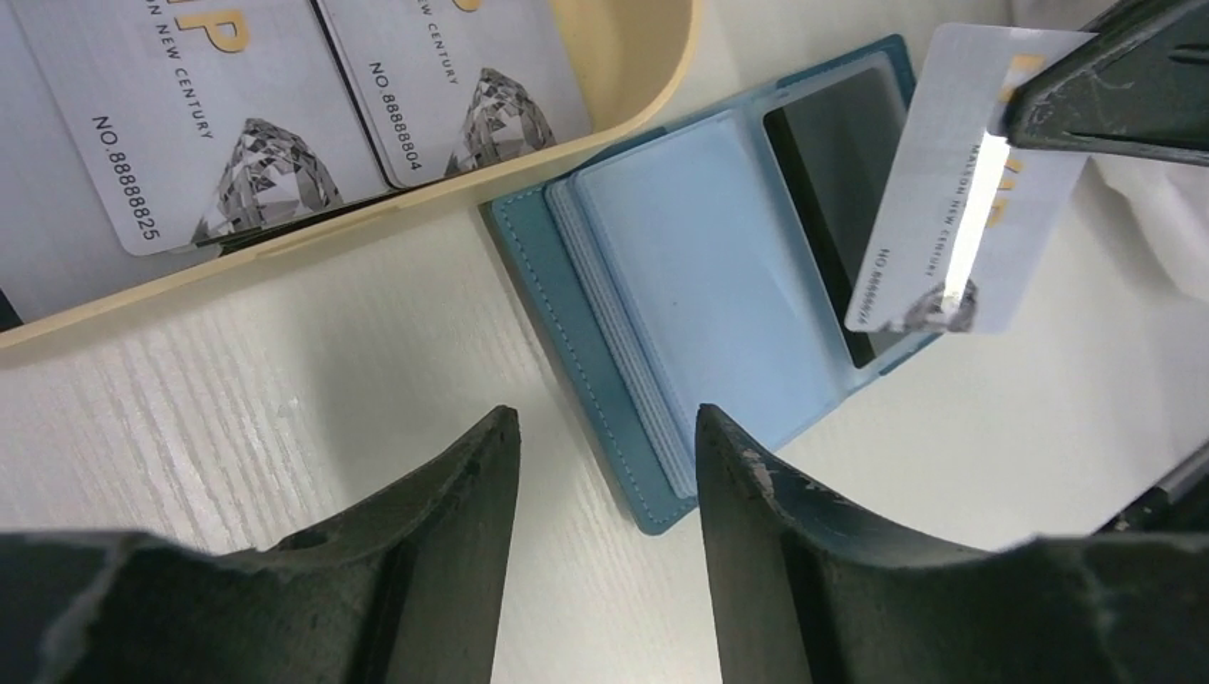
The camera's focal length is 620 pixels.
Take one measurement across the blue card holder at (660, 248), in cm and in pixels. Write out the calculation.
True size: about 9.7 cm
Opposite edges: (691, 119), (824, 415)
Size in pixels = sqrt((824 - 691)^2 + (415 - 119)^2) = 325 px
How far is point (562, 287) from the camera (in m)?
0.163
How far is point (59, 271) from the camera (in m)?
0.118
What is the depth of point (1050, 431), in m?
0.253
